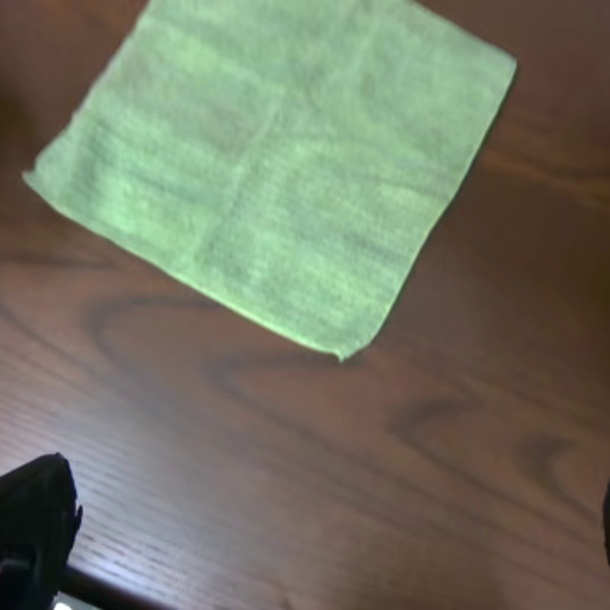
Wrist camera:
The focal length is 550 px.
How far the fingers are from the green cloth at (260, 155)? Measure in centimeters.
36.5

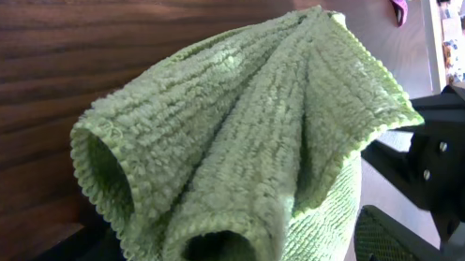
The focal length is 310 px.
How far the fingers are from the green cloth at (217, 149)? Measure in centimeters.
2.6

